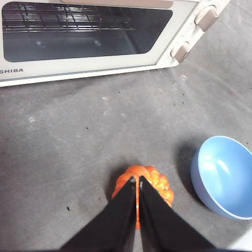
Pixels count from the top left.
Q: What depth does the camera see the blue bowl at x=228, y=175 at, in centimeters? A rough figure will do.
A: 43 cm
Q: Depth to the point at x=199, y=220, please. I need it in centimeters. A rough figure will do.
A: 38 cm
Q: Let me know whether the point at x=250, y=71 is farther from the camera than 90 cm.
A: No
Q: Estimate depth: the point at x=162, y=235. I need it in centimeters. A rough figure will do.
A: 7 cm
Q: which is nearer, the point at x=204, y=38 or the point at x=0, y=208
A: The point at x=0, y=208
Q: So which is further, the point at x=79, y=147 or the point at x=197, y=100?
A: The point at x=197, y=100
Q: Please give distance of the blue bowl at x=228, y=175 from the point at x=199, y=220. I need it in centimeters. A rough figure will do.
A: 11 cm
